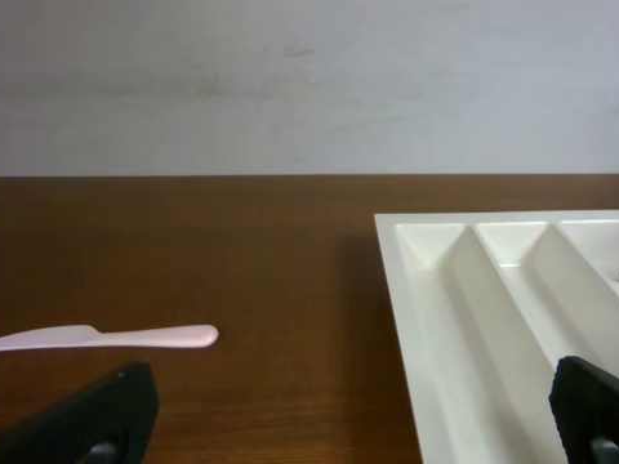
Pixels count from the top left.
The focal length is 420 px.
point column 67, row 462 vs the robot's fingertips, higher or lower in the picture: lower
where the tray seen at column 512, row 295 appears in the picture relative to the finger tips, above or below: above
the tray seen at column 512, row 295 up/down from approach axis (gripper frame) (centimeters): 11.0 down
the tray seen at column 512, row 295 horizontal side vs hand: right
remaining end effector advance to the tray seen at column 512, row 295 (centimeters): 19.3
